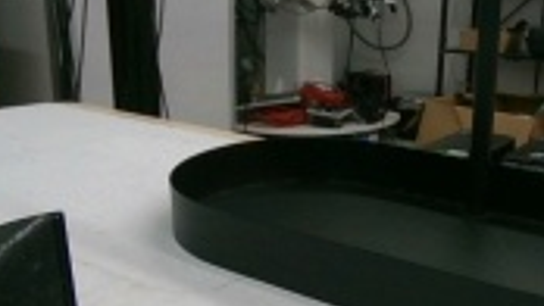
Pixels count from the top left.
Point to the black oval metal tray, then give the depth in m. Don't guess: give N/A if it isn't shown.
column 473, row 251, 0.34 m

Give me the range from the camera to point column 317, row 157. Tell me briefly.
The camera is 0.45 m from point column 317, row 157.

